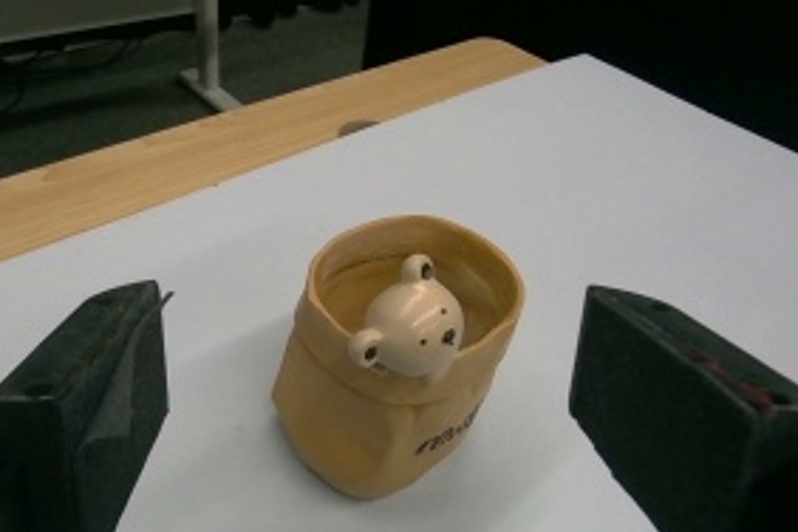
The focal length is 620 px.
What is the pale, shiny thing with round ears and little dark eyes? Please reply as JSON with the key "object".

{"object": "bear figure"}

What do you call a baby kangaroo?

A joey

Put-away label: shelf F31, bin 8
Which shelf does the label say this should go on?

Shelf F31

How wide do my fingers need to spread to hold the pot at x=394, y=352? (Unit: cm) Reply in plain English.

I'd put it at 7.3 centimeters.

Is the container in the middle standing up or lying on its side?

It is standing upright.

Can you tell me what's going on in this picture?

A tan, sack-shaped pot with a small bear figure peeking out of it stands on a white surface between two dark gripper jaws.

